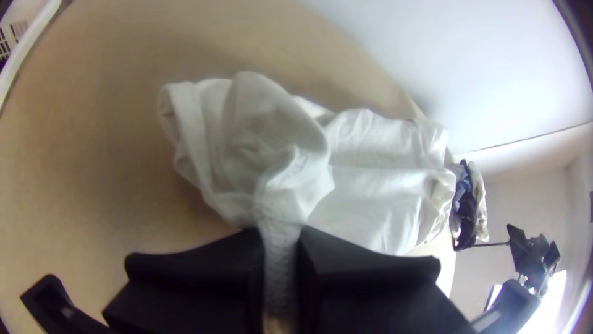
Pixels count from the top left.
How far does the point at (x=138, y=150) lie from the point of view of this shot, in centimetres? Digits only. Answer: 13.4
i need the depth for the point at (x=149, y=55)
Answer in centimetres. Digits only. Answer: 14.4
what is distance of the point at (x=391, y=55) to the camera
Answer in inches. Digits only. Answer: 18.0
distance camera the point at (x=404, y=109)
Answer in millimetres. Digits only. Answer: 413
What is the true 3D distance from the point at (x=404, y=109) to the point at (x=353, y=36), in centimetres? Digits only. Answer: 21.7
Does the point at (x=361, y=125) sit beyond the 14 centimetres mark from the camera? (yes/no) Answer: yes
